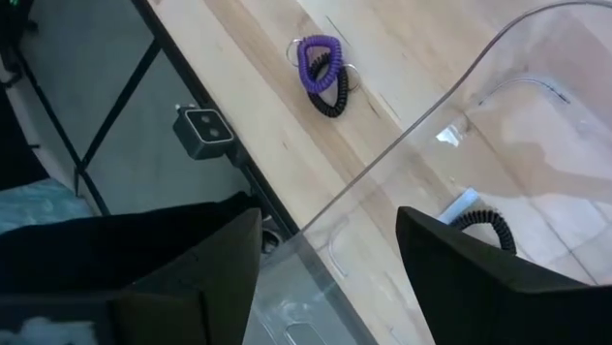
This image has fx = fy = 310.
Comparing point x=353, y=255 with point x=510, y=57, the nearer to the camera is point x=510, y=57.
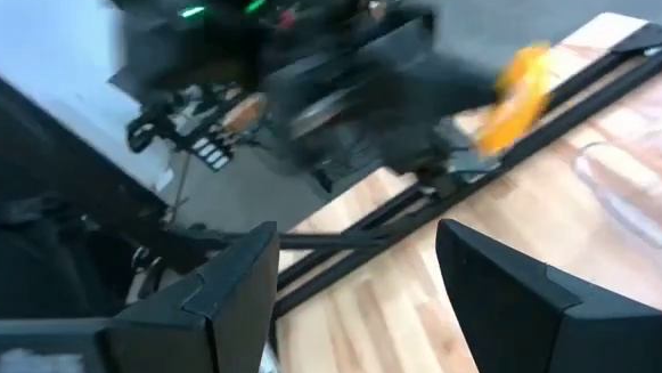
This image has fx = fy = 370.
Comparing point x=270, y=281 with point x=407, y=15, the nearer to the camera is point x=270, y=281.
